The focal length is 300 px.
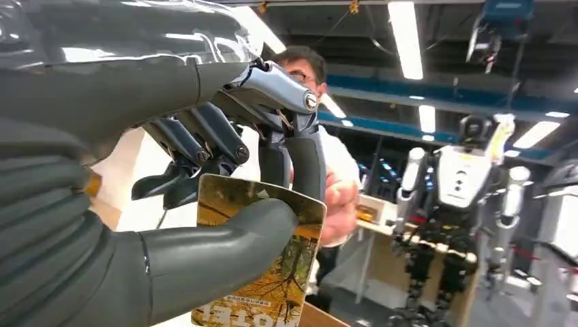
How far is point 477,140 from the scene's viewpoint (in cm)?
162.3

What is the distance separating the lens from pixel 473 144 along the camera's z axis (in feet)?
5.37

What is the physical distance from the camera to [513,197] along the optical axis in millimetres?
1464

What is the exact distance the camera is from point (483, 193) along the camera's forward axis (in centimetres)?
153.9

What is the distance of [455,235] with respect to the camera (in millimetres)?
1603

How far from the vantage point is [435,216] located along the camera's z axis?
5.391 ft

